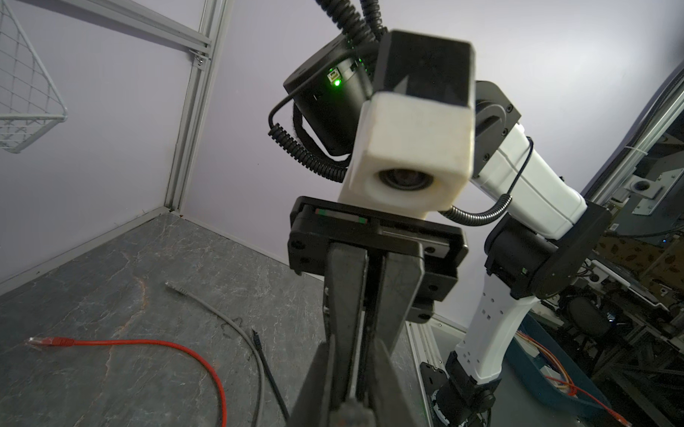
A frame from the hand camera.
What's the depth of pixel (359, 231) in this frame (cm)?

The camera is 13.4 centimetres from pixel (359, 231).

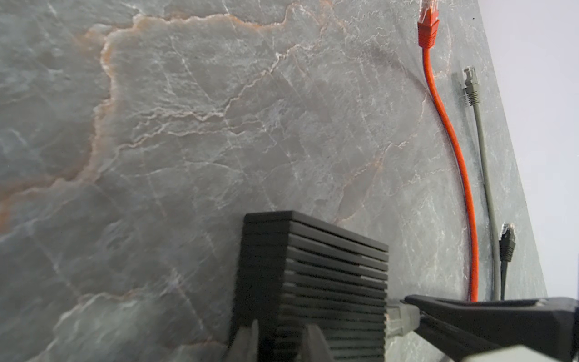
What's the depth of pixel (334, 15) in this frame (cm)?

The camera is 19.7 centimetres from pixel (334, 15).

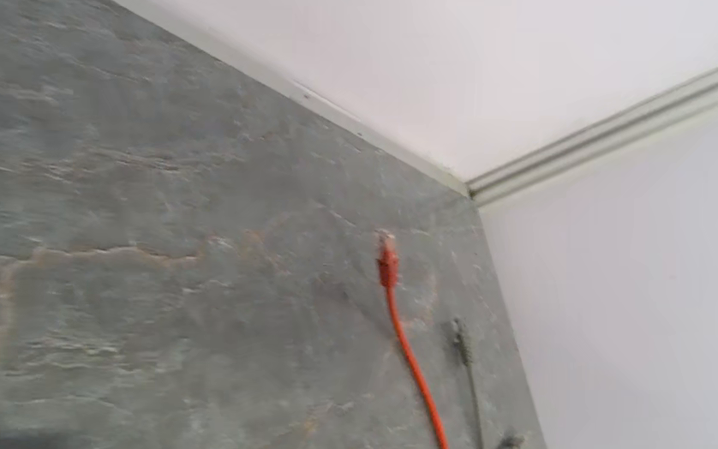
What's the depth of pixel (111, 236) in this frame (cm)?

The camera is 23.9 centimetres from pixel (111, 236).

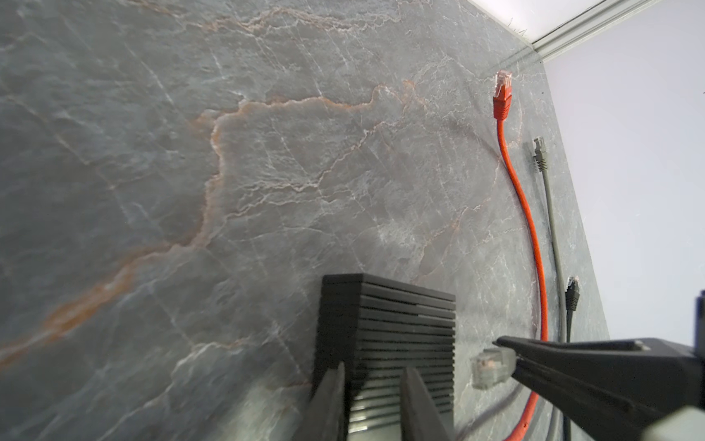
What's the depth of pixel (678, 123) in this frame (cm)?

The camera is 45.0 centimetres from pixel (678, 123).

